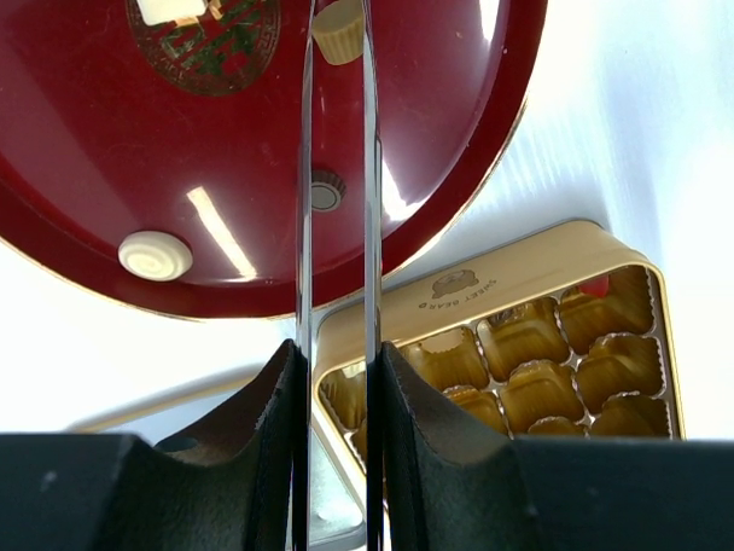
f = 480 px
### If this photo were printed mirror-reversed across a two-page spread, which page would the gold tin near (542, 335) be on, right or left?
left

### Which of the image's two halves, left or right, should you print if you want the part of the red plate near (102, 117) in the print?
left

